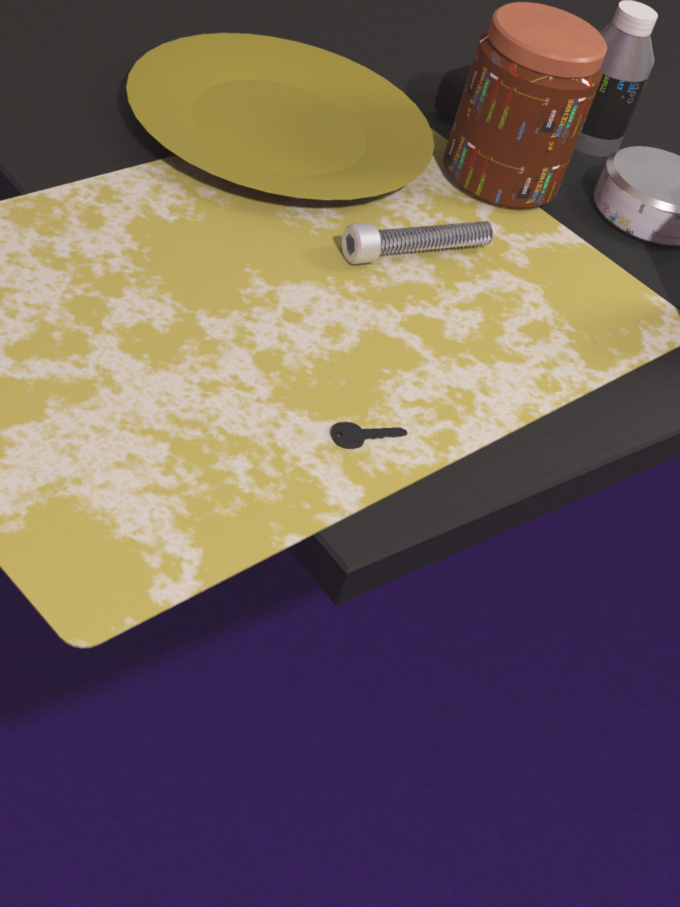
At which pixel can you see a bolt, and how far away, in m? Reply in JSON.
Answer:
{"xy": [410, 239], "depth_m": 0.864}

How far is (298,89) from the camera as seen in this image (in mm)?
1000

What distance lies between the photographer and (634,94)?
1.010m

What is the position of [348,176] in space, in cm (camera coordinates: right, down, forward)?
(0.6, -18.8, 91.7)

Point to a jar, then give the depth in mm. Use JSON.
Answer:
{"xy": [524, 104], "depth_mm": 891}

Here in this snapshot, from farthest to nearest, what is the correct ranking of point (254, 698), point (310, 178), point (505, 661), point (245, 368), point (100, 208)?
point (505, 661), point (254, 698), point (310, 178), point (100, 208), point (245, 368)

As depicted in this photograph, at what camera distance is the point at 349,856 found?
1.581 meters

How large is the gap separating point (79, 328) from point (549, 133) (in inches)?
14.01

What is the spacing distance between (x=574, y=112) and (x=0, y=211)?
381mm

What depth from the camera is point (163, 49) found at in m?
0.975

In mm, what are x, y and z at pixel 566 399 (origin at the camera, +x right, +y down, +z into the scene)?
(135, -33, 805)

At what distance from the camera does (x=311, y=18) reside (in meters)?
1.104

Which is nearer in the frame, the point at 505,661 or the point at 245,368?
the point at 245,368

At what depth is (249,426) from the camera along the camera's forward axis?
725 mm

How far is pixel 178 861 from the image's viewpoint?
5.013 ft

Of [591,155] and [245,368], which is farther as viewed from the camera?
[591,155]

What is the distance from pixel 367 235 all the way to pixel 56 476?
27.9 cm

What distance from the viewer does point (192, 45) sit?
991 mm

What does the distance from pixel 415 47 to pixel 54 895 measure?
965mm
